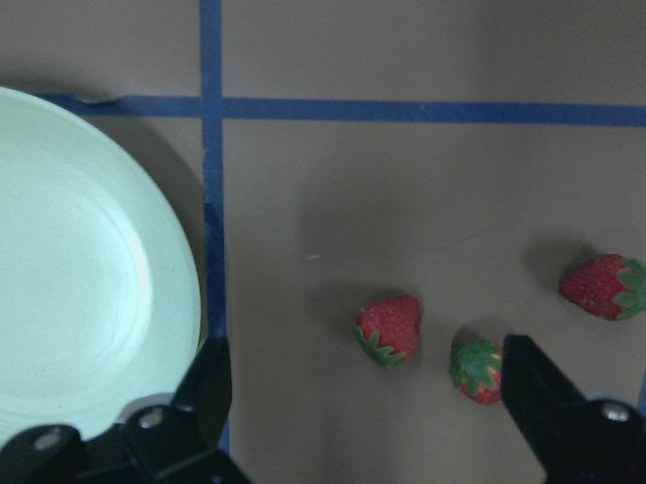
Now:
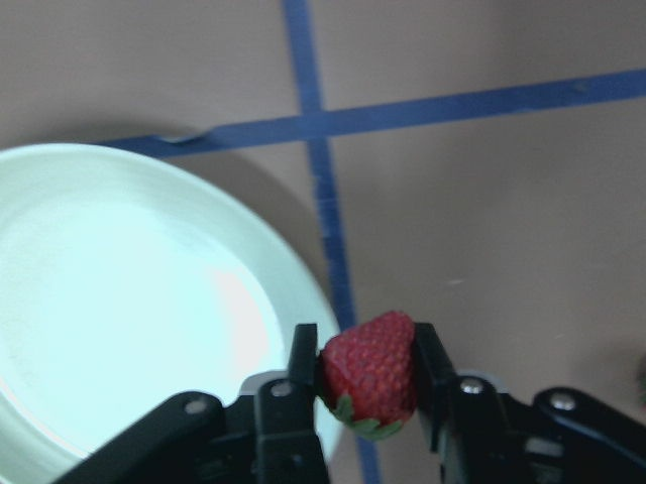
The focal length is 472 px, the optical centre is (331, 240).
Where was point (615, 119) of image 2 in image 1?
[448, 138]
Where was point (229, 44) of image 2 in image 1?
[147, 28]
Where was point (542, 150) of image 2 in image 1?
[392, 155]
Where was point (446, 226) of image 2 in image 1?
[312, 208]
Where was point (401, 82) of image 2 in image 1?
[285, 82]
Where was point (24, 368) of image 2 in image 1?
out of view
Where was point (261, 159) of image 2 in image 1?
[162, 129]
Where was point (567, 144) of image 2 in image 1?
[412, 153]
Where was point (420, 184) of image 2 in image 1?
[294, 169]
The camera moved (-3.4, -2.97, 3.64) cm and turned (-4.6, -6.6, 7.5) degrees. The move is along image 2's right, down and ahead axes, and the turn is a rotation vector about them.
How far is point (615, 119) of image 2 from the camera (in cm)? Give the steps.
Match in image 1: (448, 138)
Lens distortion: small
With the camera's turn undone = (448, 138) rotated by (4.6, 6.6, -7.5) degrees = (493, 74)
Parallax in x = 493 - 615 = -122 px
Pixels from centre = 493 - 331 = 162 px
Depth = (focal length * move right - pixels from centre * move ahead) / parallax = (472 * (-3.4) - 162 * 3.64) / (-122) = (-1604.8 - 589.68) / (-122) = -2194.48 / (-122) = 18.0 cm
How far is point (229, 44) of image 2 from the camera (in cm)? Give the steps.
Match in image 1: (147, 28)
Lens distortion: small
With the camera's turn undone = (147, 28) rotated by (4.6, 6.6, -7.5) degrees = (173, 13)
Parallax in x = 173 - 229 = -56 px
Pixels from centre = 173 - 331 = -158 px
Depth = (focal length * move right - pixels from centre * move ahead) / parallax = (472 * (-3.4) - (-158) * 3.64) / (-56) = (-1604.8 - (-575.12)) / (-56) = -1029.68 / (-56) = 18.4 cm
